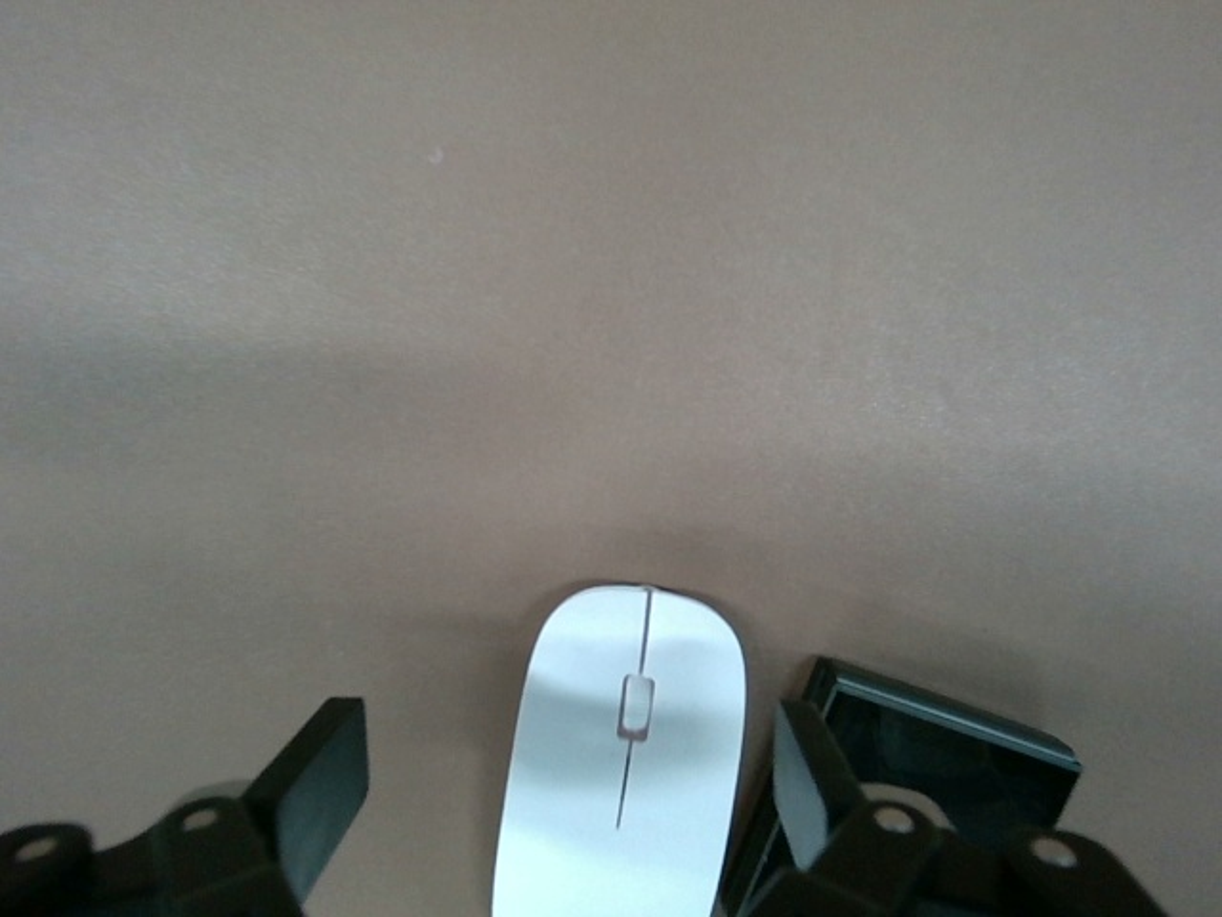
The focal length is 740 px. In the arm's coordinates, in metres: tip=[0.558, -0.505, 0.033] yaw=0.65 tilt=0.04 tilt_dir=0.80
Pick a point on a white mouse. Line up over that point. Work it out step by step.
White mouse: at (623, 765)
Spot straight below the gripper: (572, 721)
Gap right in the picture ≈ 0.012 m
Gap up in the picture ≈ -0.010 m
Picture right, in the arm's axes = (cos(yaw), sin(yaw)) = (cos(0.65), sin(0.65)) = (0.796, 0.605)
Picture up, in the arm's axes = (-sin(yaw), cos(yaw)) = (-0.605, 0.796)
Move = gap right * picture right + gap up * picture up = 0.012 * (0.796, 0.605) + (-0.010) * (-0.605, 0.796) = (0.016, -0.001) m
Goal = tip + move = (0.558, -0.505) + (0.016, -0.001) = (0.574, -0.506) m
Length of the move = sqrt(0.016^2 + (-0.001)^2) = 0.016 m
Lined up before moving (within 0.02 m)? 0.016 < 0.02, so yes
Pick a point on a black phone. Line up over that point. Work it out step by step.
Black phone: at (948, 749)
Spot straight below the gripper: (572, 721)
Gap right in the picture ≈ 0.096 m
Gap up in the picture ≈ -0.015 m
Picture right, in the arm's axes = (cos(yaw), sin(yaw)) = (cos(0.65), sin(0.65)) = (0.796, 0.605)
Picture up, in the arm's axes = (-sin(yaw), cos(yaw)) = (-0.605, 0.796)
Move = gap right * picture right + gap up * picture up = 0.096 * (0.796, 0.605) + (-0.015) * (-0.605, 0.796) = (0.085, 0.046) m
Goal = tip + move = (0.558, -0.505) + (0.085, 0.046) = (0.643, -0.459) m
Length of the move = sqrt(0.085^2 + 0.046^2) = 0.097 m
Lined up before moving (within 0.02 m)? 0.097 >= 0.02, so no
